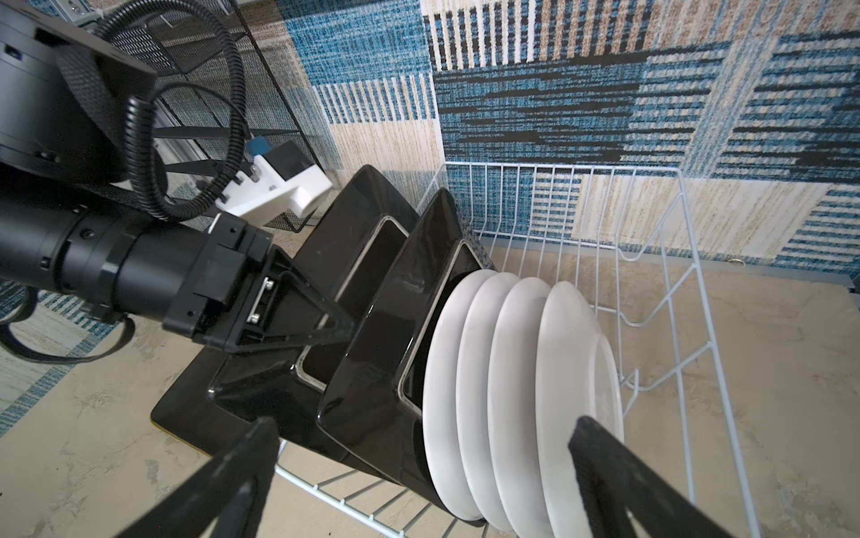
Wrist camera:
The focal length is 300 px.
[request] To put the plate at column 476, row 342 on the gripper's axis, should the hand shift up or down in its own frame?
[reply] Down.
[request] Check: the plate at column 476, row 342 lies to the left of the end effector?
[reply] No.
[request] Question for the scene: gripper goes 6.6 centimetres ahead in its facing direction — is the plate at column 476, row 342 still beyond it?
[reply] Yes.
